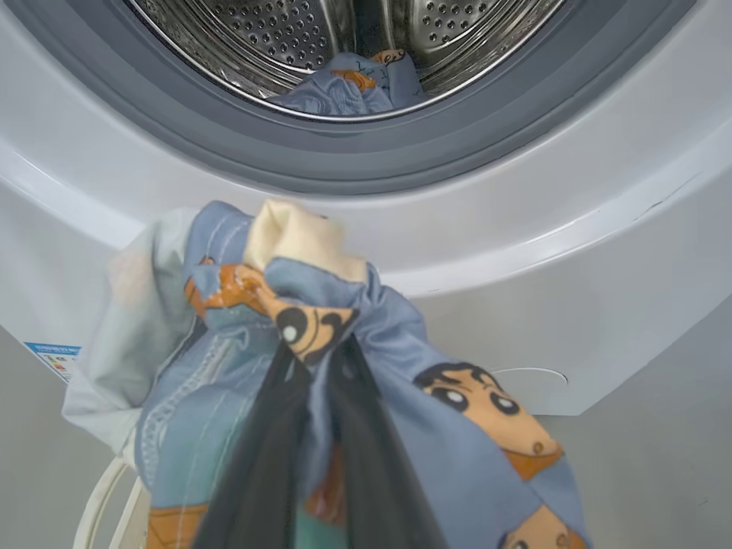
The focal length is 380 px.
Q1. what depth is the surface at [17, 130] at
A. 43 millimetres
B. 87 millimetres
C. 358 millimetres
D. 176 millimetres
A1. D

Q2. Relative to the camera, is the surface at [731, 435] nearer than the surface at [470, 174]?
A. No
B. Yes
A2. A

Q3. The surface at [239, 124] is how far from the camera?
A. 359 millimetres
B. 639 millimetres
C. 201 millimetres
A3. C

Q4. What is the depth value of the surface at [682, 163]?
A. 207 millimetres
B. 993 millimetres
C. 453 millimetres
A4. A

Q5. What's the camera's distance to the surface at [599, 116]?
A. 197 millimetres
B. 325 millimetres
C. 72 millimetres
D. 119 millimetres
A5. A

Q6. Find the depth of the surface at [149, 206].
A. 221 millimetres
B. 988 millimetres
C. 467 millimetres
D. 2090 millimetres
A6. A

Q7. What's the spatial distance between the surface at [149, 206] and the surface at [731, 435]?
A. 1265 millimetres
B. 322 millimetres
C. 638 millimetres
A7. C

